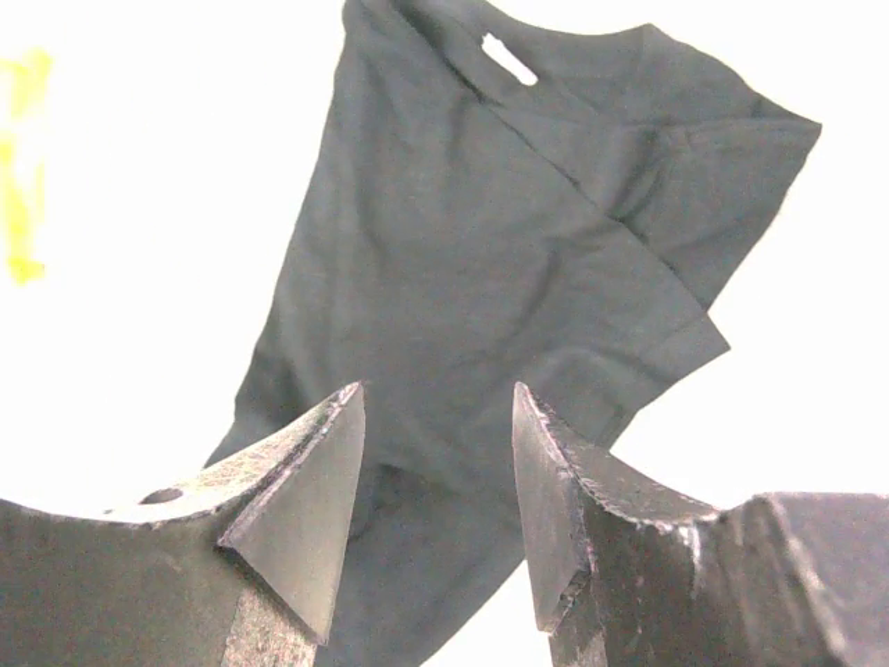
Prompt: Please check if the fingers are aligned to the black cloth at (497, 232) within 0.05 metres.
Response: no

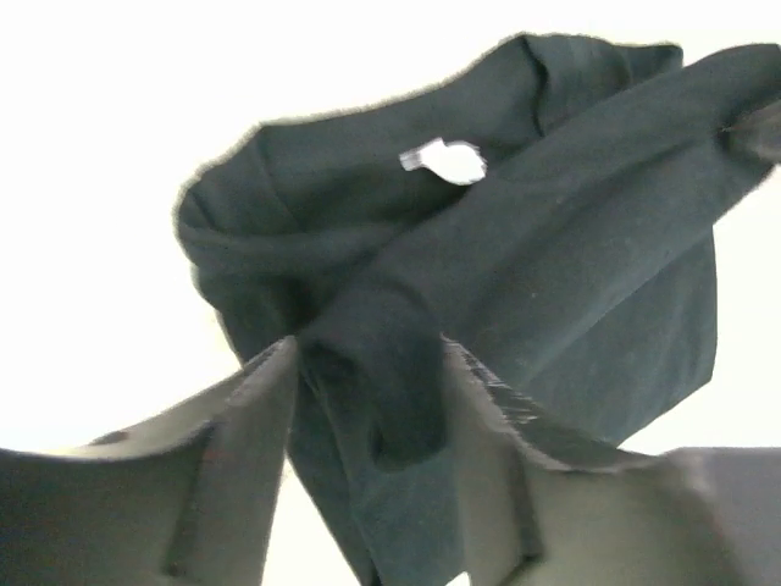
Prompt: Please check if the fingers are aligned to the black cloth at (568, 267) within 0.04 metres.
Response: no

